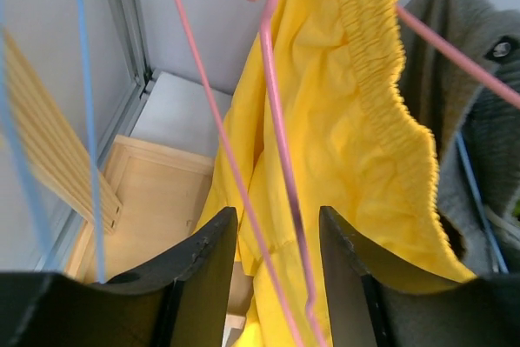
Query: Would the hand remain short of the yellow cloth at (363, 160) following a 4.9 centimetres forward move along its axis?
A) No
B) Yes
Result: B)
Query: Compute the lateral displacement of the yellow cloth at (363, 160) from the center of the fingertips.
A) right by 6 centimetres
B) left by 6 centimetres
Result: A)
